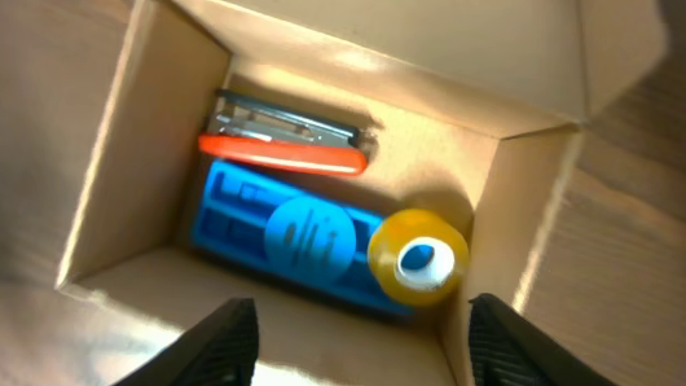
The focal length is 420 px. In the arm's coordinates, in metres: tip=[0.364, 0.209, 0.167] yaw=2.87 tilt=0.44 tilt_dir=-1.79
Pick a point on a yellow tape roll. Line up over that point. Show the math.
Yellow tape roll: at (413, 229)
Going straight down, the gripper lands at: (368, 231)
Offset right in the picture ≈ 0.026 m
Offset up in the picture ≈ 0.003 m
Picture right, in the arm's axes = (cos(yaw), sin(yaw)) = (cos(2.87), sin(2.87)) = (-0.963, 0.268)
Picture up, in the arm's axes = (-sin(yaw), cos(yaw)) = (-0.268, -0.963)
Move = offset right × picture right + offset up × picture up = 0.026 × (-0.963, 0.268) + 0.003 × (-0.268, -0.963) = (-0.026, 0.004) m
Target = tip + move = (0.364, 0.209) + (-0.026, 0.004) = (0.338, 0.213) m
Length of the move = √((-0.026)² + 0.004²) = 0.026 m
Already lined up (within 0.02 m)? 0.026 ≥ 0.02, so no
